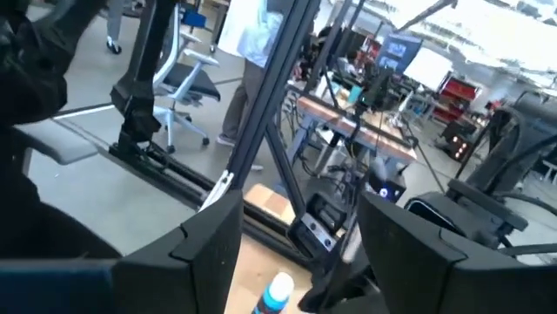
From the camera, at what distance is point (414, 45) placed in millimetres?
2409

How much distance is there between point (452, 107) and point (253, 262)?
601.5 centimetres

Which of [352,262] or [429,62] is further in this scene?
[429,62]

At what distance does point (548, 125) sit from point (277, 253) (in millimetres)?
452

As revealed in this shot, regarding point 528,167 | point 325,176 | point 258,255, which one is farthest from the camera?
point 325,176

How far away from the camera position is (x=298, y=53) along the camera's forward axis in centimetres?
43.3

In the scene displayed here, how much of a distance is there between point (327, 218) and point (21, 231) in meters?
0.618

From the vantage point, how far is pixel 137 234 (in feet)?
4.872

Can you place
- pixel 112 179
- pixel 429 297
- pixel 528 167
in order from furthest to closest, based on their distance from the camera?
pixel 112 179 > pixel 528 167 > pixel 429 297

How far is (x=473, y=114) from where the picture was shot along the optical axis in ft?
16.754

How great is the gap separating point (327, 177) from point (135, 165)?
6.441ft

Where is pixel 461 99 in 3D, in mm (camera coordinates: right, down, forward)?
(3439, -1024, 5215)

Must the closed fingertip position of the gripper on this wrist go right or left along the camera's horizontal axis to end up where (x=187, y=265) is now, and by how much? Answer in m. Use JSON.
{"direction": "left", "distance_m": 0.028}

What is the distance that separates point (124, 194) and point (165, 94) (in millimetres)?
764

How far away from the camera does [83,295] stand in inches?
1.33

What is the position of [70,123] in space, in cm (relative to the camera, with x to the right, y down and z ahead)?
(-153.0, -23.3, 206.9)

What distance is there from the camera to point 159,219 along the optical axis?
1.631 metres

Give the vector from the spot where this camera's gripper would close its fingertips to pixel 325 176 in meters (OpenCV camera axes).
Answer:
(0.397, 0.164, 2.293)

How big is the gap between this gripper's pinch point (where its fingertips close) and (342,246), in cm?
12.9

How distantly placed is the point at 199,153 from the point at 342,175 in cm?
122.5

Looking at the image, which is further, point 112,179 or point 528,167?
point 112,179

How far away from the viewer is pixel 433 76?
1918 millimetres

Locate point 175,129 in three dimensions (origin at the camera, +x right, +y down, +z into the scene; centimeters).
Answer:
(-90.1, -22.6, 250.1)

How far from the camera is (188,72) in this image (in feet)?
7.028

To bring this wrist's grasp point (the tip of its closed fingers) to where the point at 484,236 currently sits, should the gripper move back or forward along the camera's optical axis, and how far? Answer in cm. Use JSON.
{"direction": "forward", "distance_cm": 9.5}

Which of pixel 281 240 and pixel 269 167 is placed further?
pixel 269 167

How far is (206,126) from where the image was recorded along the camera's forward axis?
9.157 ft
